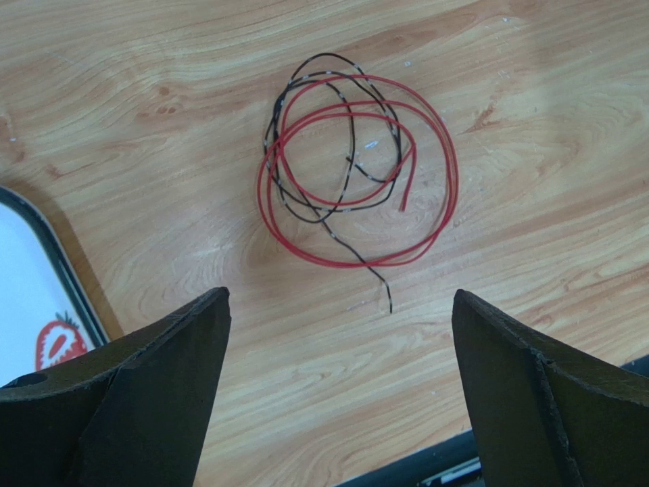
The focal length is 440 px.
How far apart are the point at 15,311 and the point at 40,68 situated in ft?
0.456

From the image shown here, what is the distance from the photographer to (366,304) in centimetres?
28.6

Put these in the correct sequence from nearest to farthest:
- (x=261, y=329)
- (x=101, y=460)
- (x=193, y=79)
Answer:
(x=101, y=460)
(x=193, y=79)
(x=261, y=329)

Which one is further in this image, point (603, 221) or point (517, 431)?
point (603, 221)

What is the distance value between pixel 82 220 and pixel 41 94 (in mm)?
73

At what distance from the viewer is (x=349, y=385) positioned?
0.293 meters

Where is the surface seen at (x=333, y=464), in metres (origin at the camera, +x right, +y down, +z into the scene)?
(0.006, 0.152, 0.300)

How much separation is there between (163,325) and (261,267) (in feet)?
0.546

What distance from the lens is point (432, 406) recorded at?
0.301 m

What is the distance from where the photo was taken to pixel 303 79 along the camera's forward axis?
0.865 ft

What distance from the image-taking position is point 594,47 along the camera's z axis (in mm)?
278

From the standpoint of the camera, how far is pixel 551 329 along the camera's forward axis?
0.993 ft

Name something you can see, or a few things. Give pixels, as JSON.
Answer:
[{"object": "thin dark wire", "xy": [351, 163]}]

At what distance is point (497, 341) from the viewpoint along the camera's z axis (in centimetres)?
10.3

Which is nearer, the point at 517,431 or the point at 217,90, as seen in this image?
the point at 517,431

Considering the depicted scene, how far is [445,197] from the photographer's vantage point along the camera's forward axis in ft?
0.925

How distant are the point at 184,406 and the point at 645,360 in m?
0.347

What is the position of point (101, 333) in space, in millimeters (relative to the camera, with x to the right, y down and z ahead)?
(-128, 52, 255)
